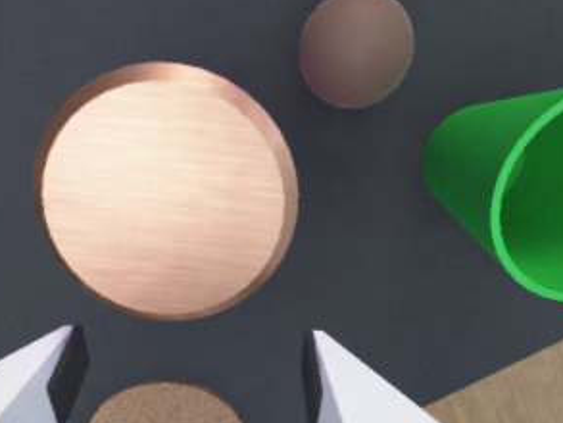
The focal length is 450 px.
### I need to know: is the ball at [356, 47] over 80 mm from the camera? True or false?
True.

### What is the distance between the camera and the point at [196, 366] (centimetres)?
Looks like 25.8 cm.

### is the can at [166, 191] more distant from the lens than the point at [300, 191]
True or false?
False.

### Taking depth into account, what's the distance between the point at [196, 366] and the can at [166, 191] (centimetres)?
About 18.0 cm, straight-line.

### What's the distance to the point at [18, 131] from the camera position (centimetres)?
I'd estimate 21.4 cm.

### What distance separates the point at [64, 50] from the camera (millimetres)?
The camera is 208 mm from the point at [64, 50].

